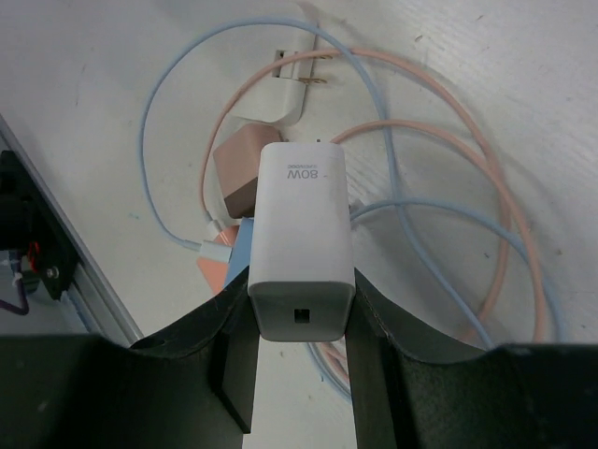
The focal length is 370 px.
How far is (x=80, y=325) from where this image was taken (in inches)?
14.92

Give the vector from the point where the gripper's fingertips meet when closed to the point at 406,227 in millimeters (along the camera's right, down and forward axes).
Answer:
(52, -19, 36)

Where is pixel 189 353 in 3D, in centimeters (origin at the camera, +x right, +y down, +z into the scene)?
(-2.0, 2.1, 6.2)

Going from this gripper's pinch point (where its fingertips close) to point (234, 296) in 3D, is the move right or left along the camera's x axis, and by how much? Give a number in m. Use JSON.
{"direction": "left", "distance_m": 0.020}

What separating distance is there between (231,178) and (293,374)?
0.130 m

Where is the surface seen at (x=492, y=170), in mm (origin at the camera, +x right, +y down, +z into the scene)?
(81, -26, 159)

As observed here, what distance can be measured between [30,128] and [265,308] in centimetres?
46.0

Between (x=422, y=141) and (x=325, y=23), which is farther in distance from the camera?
(x=325, y=23)

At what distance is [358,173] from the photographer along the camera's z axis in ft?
0.650

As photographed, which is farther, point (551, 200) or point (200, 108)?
point (200, 108)

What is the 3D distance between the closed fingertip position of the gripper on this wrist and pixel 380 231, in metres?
0.063

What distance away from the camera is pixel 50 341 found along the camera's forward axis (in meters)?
0.034

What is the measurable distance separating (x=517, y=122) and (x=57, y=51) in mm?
430

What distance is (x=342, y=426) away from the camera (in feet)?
0.716

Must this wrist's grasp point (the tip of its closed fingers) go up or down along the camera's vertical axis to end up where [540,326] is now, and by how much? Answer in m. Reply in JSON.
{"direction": "down", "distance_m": 0.023}

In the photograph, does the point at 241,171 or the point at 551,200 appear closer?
the point at 551,200

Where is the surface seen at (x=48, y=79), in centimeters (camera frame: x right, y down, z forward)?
(-27.7, -16.2, 38.9)

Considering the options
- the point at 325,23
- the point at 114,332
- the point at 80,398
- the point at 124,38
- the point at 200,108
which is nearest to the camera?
the point at 80,398

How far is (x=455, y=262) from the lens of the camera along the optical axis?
0.174 m

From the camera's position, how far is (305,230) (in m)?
0.113

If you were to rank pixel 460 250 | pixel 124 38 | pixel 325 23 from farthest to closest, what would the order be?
1. pixel 124 38
2. pixel 325 23
3. pixel 460 250

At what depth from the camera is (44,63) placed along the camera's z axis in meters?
0.390

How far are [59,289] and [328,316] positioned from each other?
15.00 inches

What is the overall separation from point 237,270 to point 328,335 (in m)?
0.073

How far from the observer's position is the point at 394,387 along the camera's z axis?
60 millimetres

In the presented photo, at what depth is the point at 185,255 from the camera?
285mm

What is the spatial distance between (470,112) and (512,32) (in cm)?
3.5
